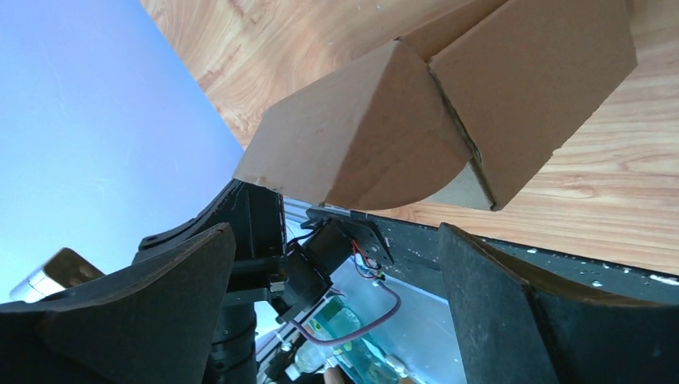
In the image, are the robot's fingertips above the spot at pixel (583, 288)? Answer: yes
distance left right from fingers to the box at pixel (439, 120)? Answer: 0.035 m right
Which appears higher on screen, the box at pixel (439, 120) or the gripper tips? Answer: the box at pixel (439, 120)
